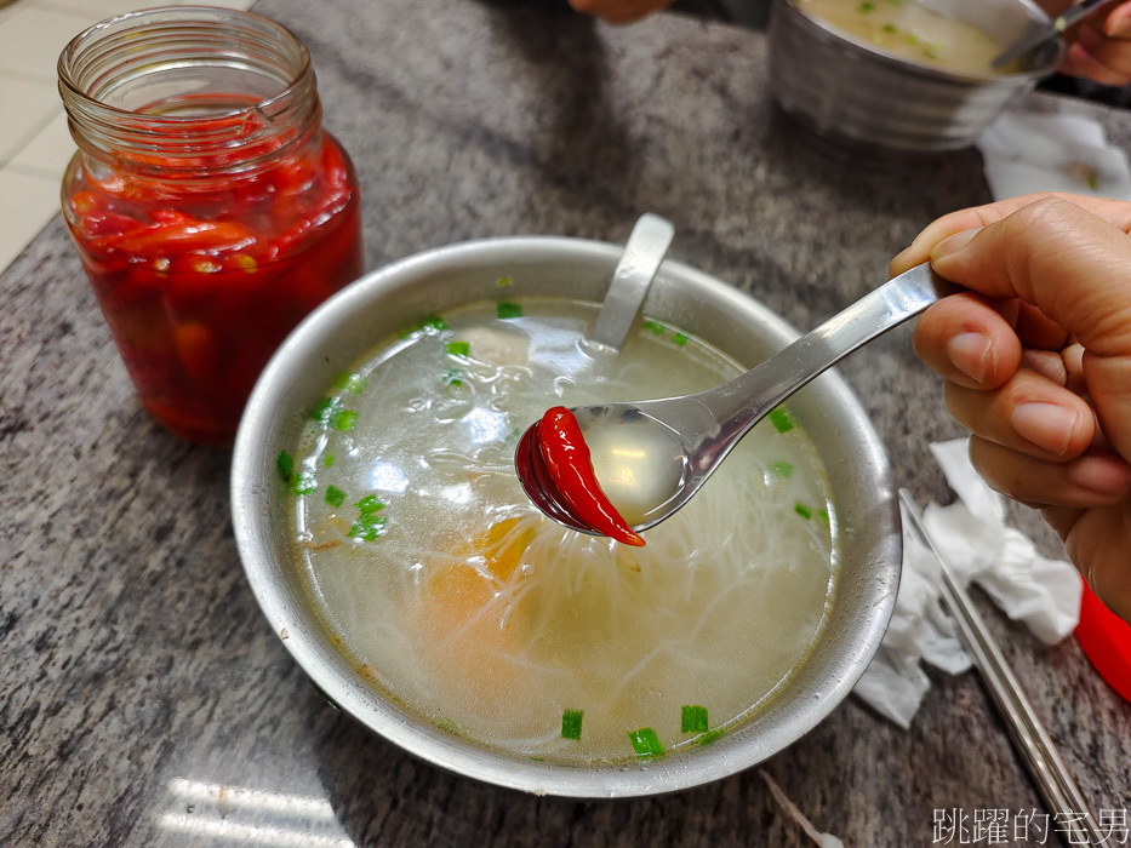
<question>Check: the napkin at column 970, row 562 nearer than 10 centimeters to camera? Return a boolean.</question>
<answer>False</answer>
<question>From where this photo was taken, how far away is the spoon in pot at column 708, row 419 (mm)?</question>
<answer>Roughly 257 millimeters.</answer>
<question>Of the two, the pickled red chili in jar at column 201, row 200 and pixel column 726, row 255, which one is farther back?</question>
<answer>Farther: pixel column 726, row 255</answer>
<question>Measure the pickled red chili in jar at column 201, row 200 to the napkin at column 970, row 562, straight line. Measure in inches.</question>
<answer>I get 9.4 inches.</answer>
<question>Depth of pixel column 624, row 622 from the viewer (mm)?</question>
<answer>I'd say 249 millimeters.</answer>
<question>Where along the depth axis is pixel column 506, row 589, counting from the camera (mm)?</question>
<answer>Close to 251 millimeters.</answer>
